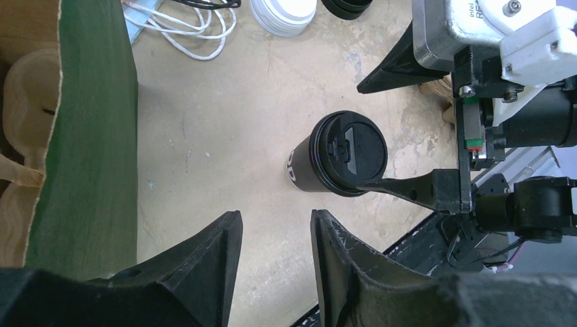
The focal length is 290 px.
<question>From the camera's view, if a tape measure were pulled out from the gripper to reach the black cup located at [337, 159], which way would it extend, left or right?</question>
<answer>Right.</answer>
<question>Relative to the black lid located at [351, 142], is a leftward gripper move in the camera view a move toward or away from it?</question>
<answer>Away from.</answer>
